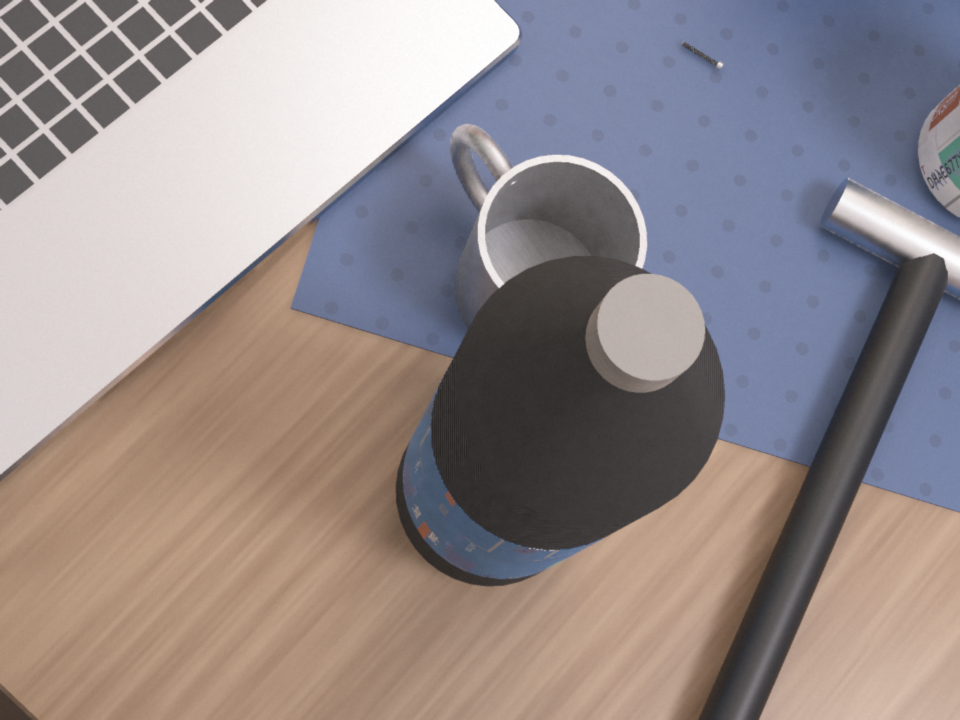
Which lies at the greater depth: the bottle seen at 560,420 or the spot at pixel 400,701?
the spot at pixel 400,701

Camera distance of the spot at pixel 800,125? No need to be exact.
78 centimeters

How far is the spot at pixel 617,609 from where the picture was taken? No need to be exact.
72 centimeters

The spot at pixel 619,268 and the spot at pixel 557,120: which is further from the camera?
the spot at pixel 557,120

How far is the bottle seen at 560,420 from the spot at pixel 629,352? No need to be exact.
5 centimeters

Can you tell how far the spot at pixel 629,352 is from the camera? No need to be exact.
42 centimeters

